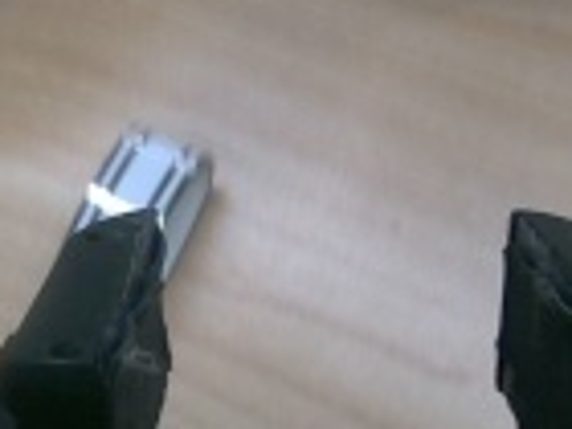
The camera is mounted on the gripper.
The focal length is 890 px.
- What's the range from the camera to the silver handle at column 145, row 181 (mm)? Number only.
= 174
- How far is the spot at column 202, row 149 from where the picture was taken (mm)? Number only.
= 195
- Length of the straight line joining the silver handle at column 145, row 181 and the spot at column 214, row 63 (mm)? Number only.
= 40
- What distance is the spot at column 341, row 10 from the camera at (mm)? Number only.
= 203
